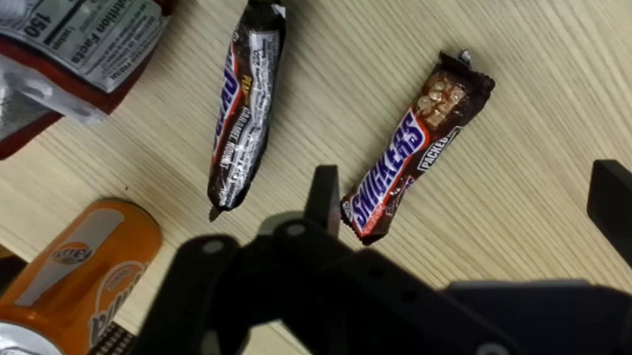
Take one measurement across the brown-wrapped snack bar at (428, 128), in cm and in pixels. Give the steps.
Physical size ≈ 12.0 cm
Edges: (357, 235), (470, 67)
Size in the image = sqrt((470 - 357)^2 + (235 - 67)^2) = 202 px
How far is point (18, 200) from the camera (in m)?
0.324
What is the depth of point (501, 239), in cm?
31.8
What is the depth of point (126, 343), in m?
0.618
